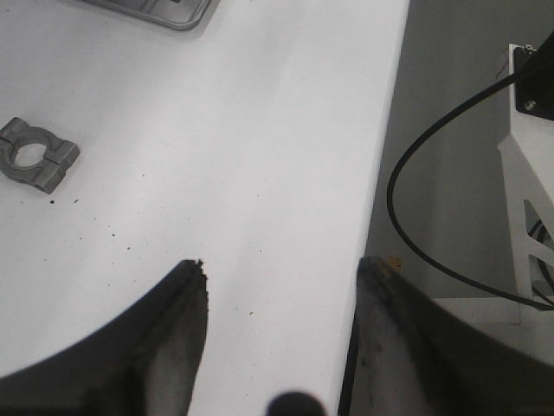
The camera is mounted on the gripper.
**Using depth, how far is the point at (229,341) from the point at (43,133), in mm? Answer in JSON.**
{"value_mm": 193}

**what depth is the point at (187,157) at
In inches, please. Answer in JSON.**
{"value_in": 12.5}

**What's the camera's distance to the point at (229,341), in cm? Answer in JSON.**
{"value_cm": 26.0}

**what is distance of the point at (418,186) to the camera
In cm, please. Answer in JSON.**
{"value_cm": 120.9}

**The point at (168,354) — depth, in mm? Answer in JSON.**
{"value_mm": 89}

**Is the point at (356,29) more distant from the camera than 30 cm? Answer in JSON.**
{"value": true}

